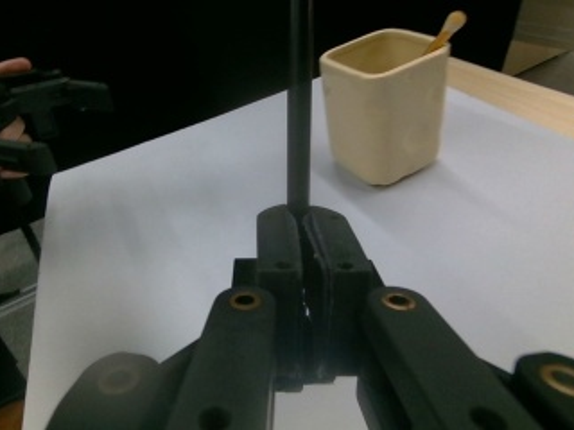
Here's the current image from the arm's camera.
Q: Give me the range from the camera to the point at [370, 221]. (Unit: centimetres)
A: around 33.4 cm
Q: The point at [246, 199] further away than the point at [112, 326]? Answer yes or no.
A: yes
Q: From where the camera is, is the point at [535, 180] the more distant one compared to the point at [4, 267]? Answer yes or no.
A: no
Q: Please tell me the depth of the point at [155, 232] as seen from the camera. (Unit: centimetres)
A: around 37.3 cm
